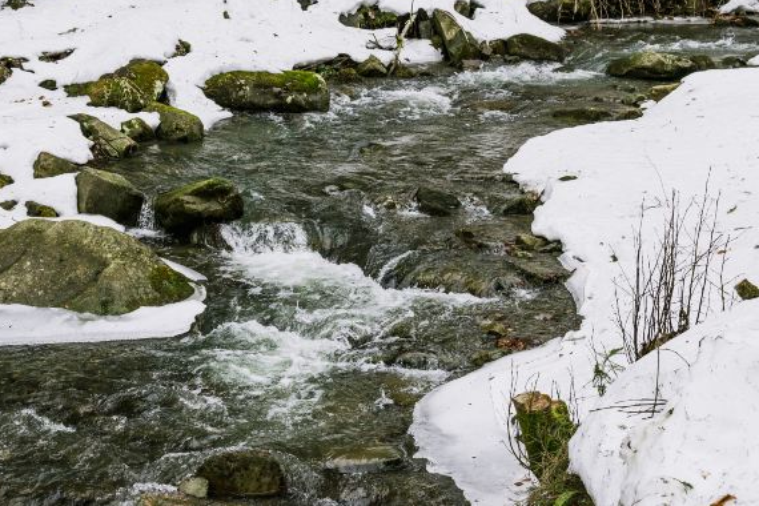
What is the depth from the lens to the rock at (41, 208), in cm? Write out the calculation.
Edges: (25, 209), (58, 213)
Real size parallel to the image plane ~ 33.0 cm
Size in the image = sqrt((58 - 25)**2 + (213 - 209)**2) = 33 px
Focal length ~ 770 px
Depth = focal length * real size / size in the image = 770 * 33.0 / 33 = 770.0 cm
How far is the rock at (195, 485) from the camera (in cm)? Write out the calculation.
Edges: (178, 487), (208, 487)
Real size parallel to the image plane ~ 17.0 cm
Size in the image = 208 - 178 = 30 px
Depth = focal length * real size / size in the image = 770 * 17.0 / 30 = 436.3 cm
